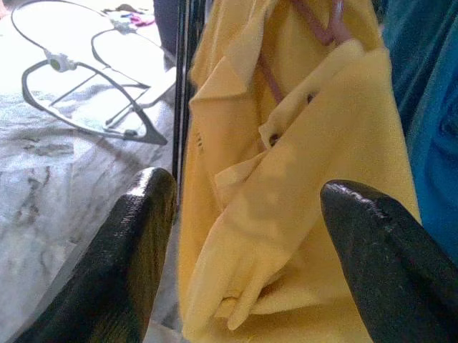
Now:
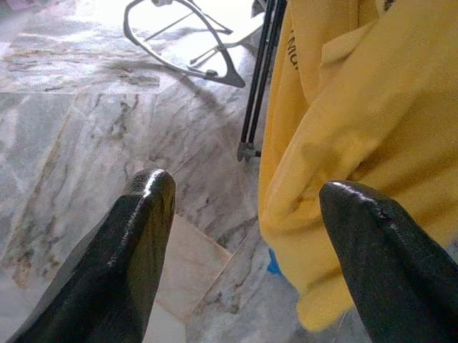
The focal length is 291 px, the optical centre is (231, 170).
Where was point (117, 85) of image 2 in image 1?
[22, 159]
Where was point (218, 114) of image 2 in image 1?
hidden
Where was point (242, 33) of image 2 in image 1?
[157, 92]
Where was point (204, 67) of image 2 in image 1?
[121, 126]
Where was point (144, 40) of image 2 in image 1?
[49, 104]
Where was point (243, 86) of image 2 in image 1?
[165, 143]
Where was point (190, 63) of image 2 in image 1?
[106, 124]
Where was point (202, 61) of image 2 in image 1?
[119, 119]
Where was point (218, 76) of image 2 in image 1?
[138, 135]
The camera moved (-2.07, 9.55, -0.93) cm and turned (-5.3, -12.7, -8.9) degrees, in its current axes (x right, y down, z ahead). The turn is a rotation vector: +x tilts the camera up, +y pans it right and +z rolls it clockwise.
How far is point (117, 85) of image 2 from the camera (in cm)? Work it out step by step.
In image 1: (22, 159)
Lens distortion: small
Corrected for the turn = (22, 159) rotated by (5.3, 12.7, 8.9) degrees = (111, 111)
Shift in y = 111 - 85 = 26 px
Pixels from centre = 111 - 170 = -59 px
Depth = (focal length · move down - pixels from centre · move ahead) / shift = (291 · 9.55 - (-59) · (-0.93)) / 26 = (2779.05 - 54.87) / 26 = 2724.18 / 26 = 104.8 cm
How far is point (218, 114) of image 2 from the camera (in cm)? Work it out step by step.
In image 1: hidden, so can't triangulate
Depth by eye ≈ 101.2 cm
